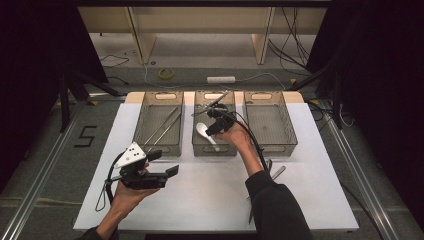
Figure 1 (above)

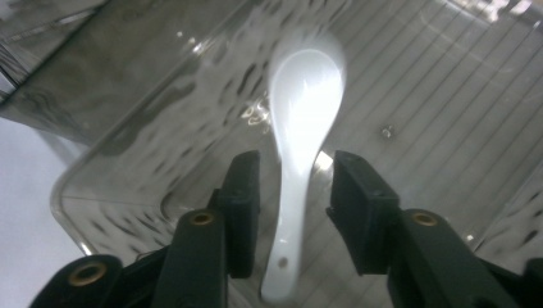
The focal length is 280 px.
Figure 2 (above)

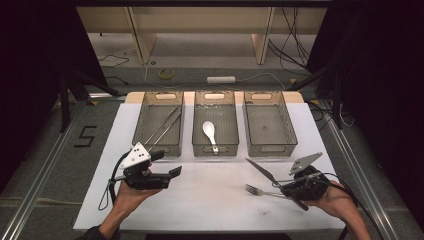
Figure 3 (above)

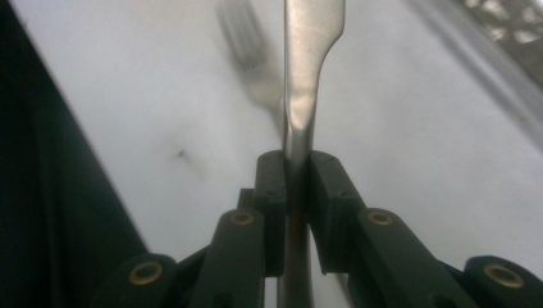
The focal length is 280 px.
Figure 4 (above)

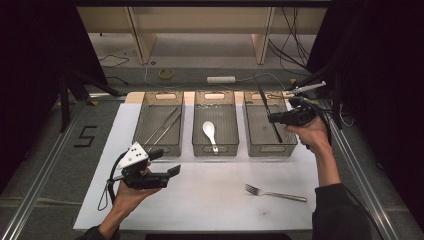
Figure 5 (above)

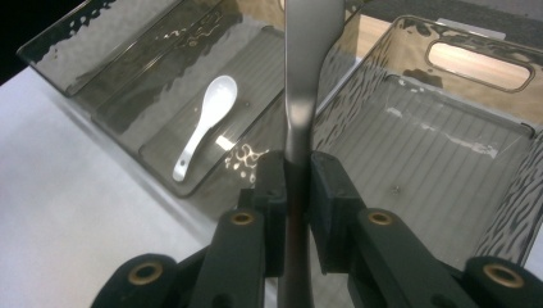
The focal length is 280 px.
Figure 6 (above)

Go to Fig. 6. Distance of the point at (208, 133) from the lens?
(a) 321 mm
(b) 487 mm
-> a
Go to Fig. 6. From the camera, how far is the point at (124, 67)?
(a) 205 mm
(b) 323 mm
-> b
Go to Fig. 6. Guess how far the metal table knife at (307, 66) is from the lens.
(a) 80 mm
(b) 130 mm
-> a
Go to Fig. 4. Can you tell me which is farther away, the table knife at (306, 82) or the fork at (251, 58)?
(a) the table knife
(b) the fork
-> b
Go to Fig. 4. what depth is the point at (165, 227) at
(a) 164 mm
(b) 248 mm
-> a
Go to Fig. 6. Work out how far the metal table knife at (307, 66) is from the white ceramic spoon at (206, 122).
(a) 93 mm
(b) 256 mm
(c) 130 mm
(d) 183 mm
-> b
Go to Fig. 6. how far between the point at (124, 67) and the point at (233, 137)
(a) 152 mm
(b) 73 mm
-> a
